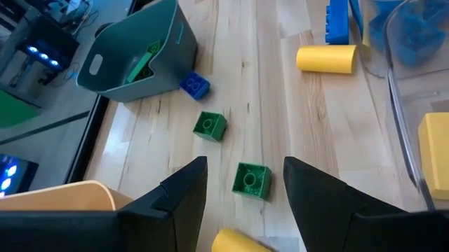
Which way could the yellow roll located at (326, 57) slide in the image and risk hitting the yellow block located at (237, 241), right or left? left
In image pixels, stepping by dx = x of the yellow roll located at (326, 57) minus x of the green block located at (250, 180) moves you which way, left or right? right
